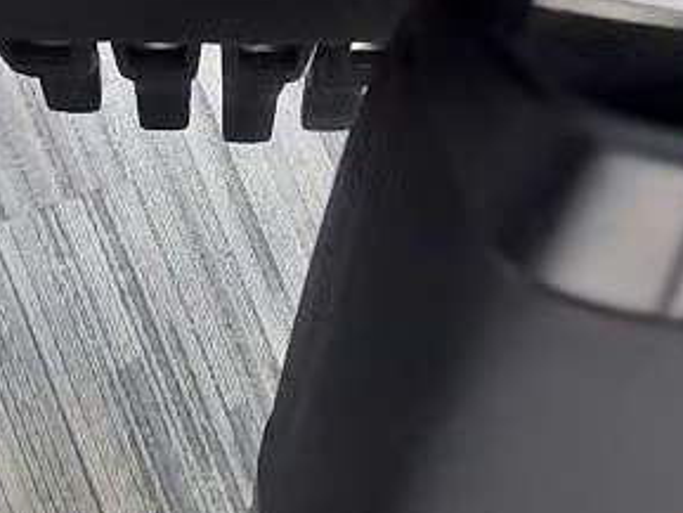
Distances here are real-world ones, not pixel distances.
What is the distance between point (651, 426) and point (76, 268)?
1.911 ft

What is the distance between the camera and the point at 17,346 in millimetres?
550

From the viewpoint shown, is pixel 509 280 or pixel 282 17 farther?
pixel 282 17

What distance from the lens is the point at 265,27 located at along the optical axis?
7.3 cm

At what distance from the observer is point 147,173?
2.041ft

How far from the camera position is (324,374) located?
0.216 ft

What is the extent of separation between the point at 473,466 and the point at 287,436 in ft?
0.08

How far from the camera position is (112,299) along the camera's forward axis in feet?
1.94

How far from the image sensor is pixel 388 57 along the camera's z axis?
0.207 ft

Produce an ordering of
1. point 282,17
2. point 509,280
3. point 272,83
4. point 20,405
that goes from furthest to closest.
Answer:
point 20,405 → point 272,83 → point 282,17 → point 509,280

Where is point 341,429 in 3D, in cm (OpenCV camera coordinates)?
(0.0, 1.5, 6.3)

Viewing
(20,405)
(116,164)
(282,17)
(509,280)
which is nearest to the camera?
(509,280)

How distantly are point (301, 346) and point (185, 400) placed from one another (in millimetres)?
566

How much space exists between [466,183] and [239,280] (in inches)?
24.06

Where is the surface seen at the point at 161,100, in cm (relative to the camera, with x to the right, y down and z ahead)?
(-3.7, -3.2, 14.0)

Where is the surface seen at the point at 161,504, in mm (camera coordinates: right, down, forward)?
(-151, 208, 592)

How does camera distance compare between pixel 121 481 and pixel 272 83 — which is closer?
pixel 272 83

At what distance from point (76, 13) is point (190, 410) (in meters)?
0.58

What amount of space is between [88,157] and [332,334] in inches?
23.01

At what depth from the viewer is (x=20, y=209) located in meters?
0.56

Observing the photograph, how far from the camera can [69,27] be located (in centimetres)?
7.2

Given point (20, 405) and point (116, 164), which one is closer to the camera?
point (20, 405)

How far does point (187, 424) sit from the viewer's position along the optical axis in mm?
611
